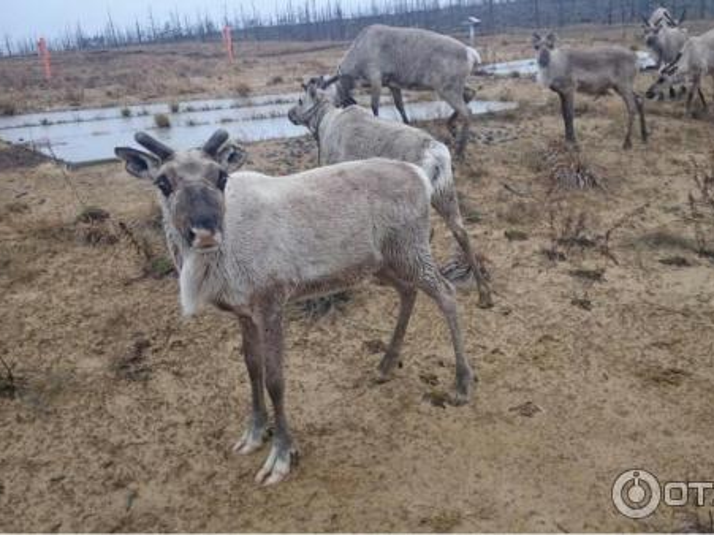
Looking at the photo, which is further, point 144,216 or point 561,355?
point 144,216

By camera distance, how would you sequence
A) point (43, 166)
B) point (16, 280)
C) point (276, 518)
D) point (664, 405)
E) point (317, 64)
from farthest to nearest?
point (317, 64) → point (43, 166) → point (16, 280) → point (664, 405) → point (276, 518)

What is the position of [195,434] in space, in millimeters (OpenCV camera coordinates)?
(-1201, 1245, 4547)

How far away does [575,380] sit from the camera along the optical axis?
4874mm

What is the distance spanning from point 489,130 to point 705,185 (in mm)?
5293

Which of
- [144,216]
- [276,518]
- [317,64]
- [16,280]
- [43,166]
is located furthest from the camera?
[317,64]

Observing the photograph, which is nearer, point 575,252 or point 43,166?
point 575,252

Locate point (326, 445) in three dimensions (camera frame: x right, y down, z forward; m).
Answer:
(-0.21, 1.28, 4.36)

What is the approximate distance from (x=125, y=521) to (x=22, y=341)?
2812 millimetres

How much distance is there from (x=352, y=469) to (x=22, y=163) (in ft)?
33.7

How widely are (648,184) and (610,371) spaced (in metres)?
5.64

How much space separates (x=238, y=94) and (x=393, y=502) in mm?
18032

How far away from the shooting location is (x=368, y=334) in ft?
19.0

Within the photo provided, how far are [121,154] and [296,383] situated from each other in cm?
233

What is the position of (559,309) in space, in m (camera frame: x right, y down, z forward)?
(2.02, 0.42, 5.96)

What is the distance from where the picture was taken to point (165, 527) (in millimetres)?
3698

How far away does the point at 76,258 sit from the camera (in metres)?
7.48

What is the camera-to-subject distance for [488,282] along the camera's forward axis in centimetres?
654

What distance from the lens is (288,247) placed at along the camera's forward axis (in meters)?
4.02

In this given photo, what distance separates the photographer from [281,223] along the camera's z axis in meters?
4.05

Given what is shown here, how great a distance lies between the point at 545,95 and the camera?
17.2m

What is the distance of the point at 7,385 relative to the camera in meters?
5.02

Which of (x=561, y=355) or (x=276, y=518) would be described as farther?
(x=561, y=355)
